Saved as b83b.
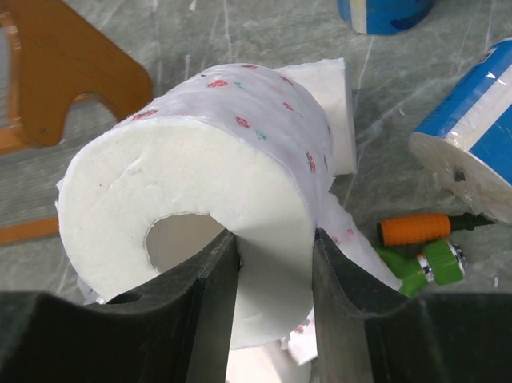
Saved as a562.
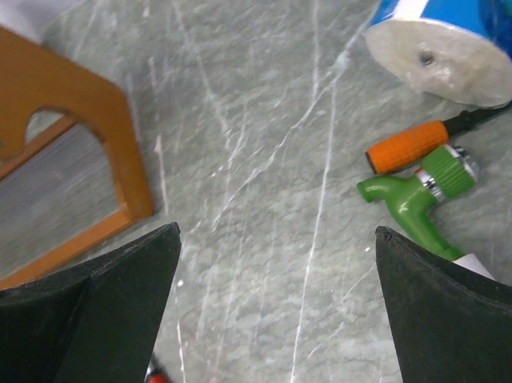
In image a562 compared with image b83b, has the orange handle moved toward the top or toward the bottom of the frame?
toward the top
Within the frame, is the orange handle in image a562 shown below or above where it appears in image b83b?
above
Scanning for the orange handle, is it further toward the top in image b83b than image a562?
no
